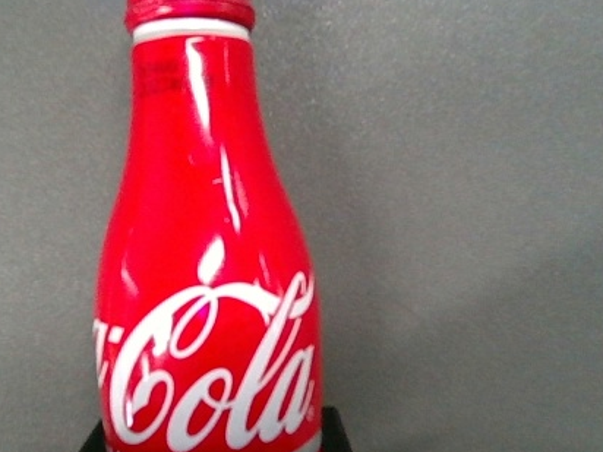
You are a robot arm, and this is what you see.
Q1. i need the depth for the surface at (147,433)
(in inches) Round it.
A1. 4 in.

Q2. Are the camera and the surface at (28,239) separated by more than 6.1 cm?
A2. Yes.

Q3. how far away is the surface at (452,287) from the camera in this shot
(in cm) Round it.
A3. 16 cm.

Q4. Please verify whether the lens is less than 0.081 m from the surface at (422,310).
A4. No.

